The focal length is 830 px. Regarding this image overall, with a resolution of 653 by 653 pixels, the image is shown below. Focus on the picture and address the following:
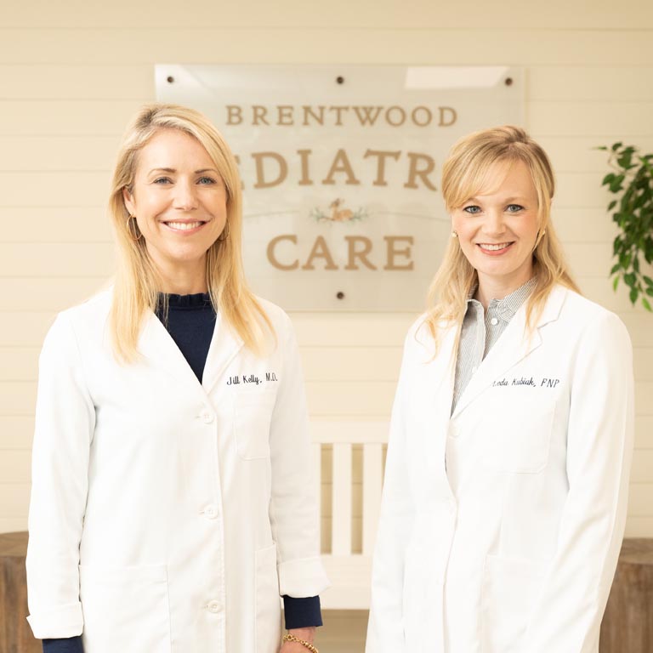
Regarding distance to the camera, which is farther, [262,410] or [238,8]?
[238,8]

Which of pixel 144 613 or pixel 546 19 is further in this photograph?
pixel 546 19

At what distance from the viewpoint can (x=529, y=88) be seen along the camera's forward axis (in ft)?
10.9

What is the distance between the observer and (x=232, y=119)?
3336 mm

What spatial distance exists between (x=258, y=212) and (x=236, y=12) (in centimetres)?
79

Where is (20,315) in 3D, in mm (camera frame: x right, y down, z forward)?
(-1244, -43, 3369)

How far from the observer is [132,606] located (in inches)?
57.6

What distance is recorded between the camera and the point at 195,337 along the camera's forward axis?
5.24ft

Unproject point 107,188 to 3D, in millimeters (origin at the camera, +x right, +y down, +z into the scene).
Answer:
(-879, -555, 3324)

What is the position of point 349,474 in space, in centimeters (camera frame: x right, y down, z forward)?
(9, 58, 327)

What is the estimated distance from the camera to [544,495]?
1497 millimetres

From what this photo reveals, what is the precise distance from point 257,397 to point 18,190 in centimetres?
219

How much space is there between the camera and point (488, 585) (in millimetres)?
1527

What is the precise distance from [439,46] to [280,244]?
1.01 m

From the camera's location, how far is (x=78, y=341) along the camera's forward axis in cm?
150

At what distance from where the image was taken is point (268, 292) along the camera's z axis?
3.38 metres

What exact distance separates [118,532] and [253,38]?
2.38 metres

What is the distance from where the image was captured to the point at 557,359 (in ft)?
5.00

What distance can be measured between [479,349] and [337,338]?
1735mm

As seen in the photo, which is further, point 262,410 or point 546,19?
point 546,19

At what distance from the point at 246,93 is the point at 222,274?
1.84 m
